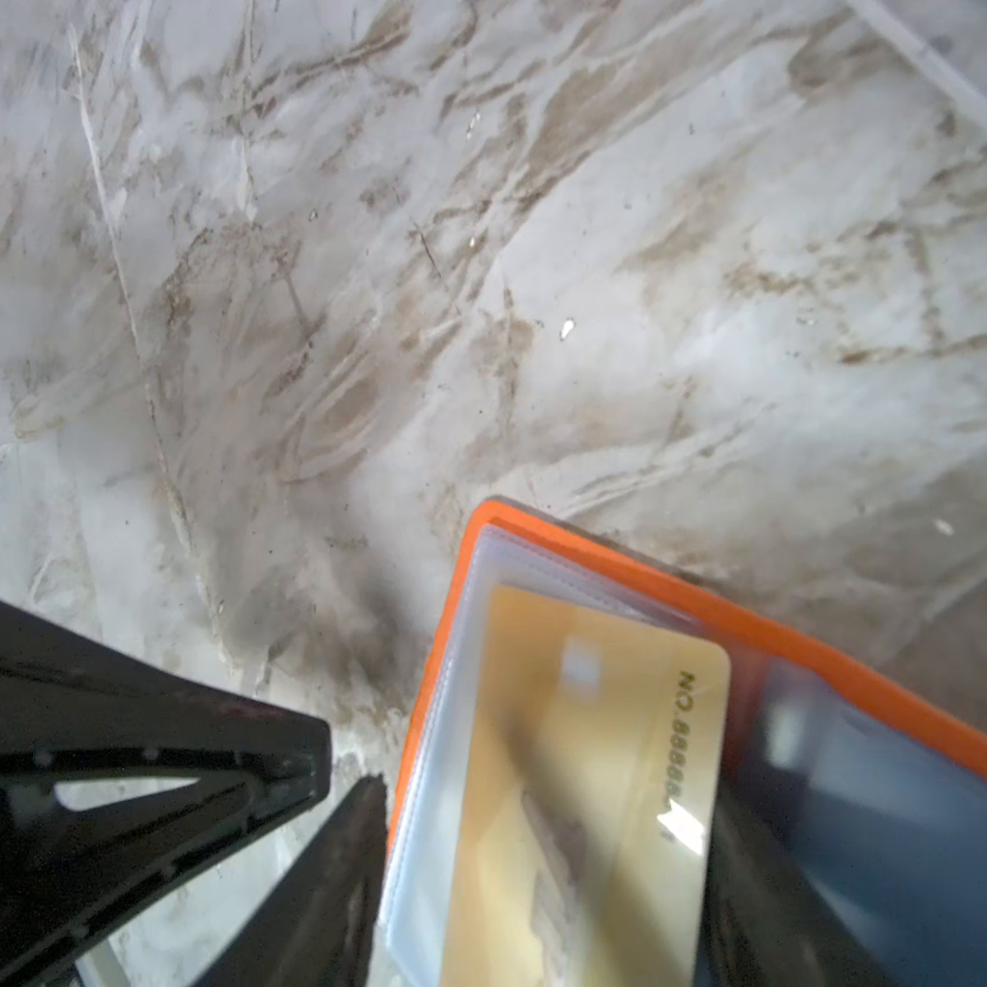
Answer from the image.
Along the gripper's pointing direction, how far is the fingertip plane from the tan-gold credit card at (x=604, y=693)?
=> approx. 0.010 metres
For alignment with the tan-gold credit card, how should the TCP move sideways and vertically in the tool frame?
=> right 0.012 metres and up 0.014 metres
